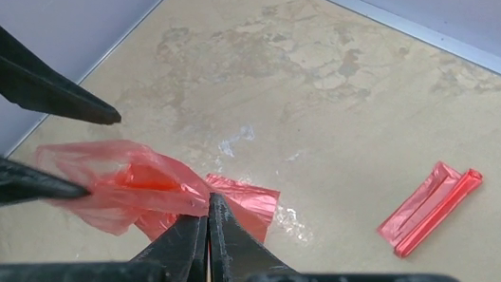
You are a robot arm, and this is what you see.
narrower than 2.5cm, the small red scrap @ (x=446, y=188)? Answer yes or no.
no
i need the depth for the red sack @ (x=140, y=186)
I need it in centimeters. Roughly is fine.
It's 16cm away.
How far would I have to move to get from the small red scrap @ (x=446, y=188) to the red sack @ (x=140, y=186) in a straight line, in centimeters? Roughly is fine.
The distance is about 39cm.
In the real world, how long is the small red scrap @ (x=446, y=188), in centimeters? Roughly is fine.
Looks like 11cm.
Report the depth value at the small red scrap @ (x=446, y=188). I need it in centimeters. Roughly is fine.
It's about 42cm away.
